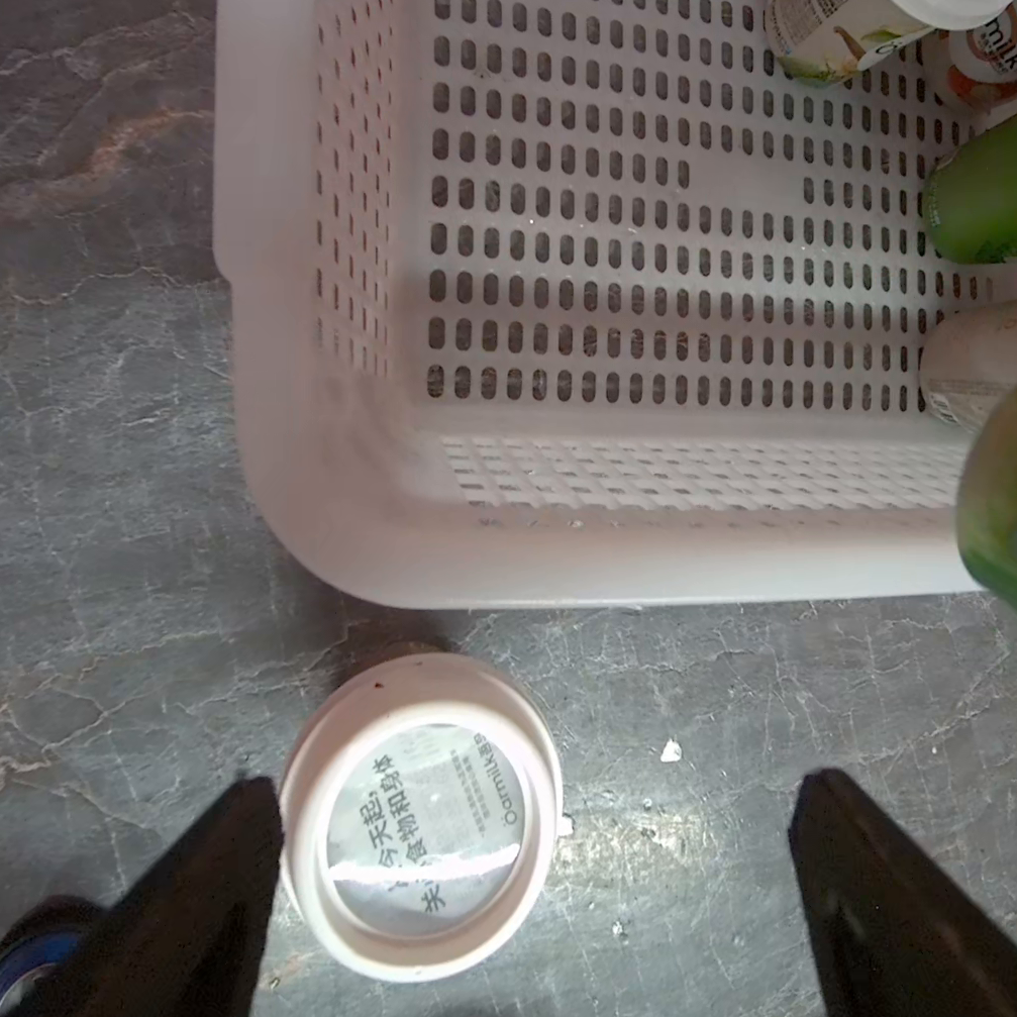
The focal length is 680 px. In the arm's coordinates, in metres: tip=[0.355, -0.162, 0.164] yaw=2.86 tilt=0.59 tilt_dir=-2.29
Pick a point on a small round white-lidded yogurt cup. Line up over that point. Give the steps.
Small round white-lidded yogurt cup: at (420, 777)
Spot straight below the gripper: (450, 650)
Error right in the image ≈ -0.008 m
Error up in the image ≈ -0.031 m
Image right, in the arm's axes = (cos(yaw), sin(yaw)) = (cos(2.86), sin(2.86)) = (-0.961, 0.278)
Image up, in the arm's axes = (-sin(yaw), cos(yaw)) = (-0.278, -0.961)
Move = error right * image right + error up * image up = -0.008 * (-0.961, 0.278) + (-0.031) * (-0.278, -0.961) = (0.016, 0.028) m
Goal = tip + move = (0.355, -0.162) + (0.016, 0.028) = (0.371, -0.134) m
Distance to move = sqrt(0.016^2 + 0.028^2) = 0.032 m
Lined up before moving (within 0.02 m)? 0.032 >= 0.02, so no
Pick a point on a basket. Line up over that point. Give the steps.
Basket: at (595, 289)
Spot straight below the gripper: (450, 650)
Error right in the image ≈ 0.064 m
Error up in the image ≈ 0.106 m
Image right, in the arm's axes = (cos(yaw), sin(yaw)) = (cos(2.86), sin(2.86)) = (-0.961, 0.278)
Image up, in the arm's axes = (-sin(yaw), cos(yaw)) = (-0.278, -0.961)
Move = error right * image right + error up * image up = 0.064 * (-0.961, 0.278) + 0.106 * (-0.278, -0.961) = (-0.091, -0.084) m
Goal = tip + move = (0.355, -0.162) + (-0.091, -0.084) = (0.264, -0.246) m
Distance to move = sqrt((-0.091)^2 + (-0.084)^2) = 0.124 m
Lined up before moving (within 0.02 m)? 0.124 >= 0.02, so no
